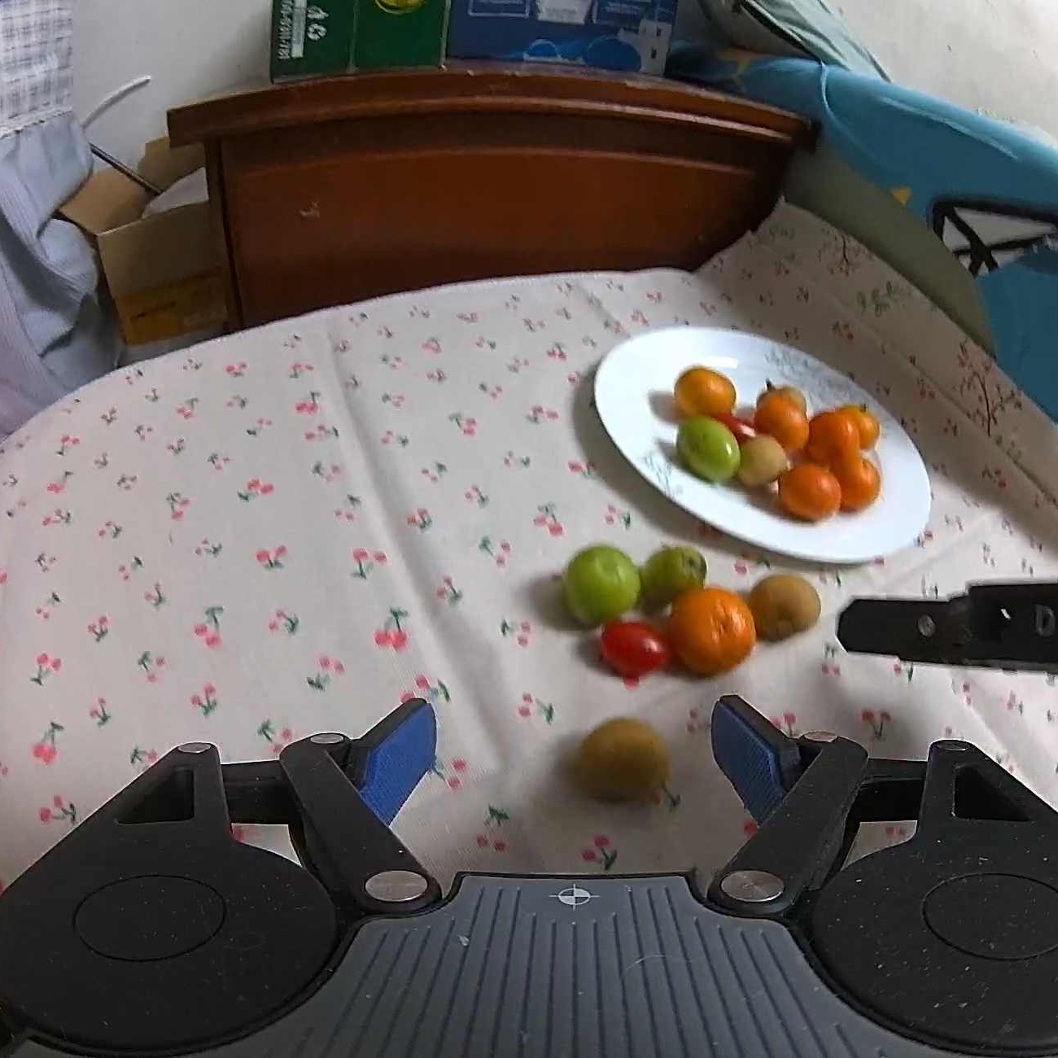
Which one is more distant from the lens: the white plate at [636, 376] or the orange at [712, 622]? white plate
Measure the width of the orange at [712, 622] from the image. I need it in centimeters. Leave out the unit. 3.3
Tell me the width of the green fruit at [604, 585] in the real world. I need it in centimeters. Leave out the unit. 2.8
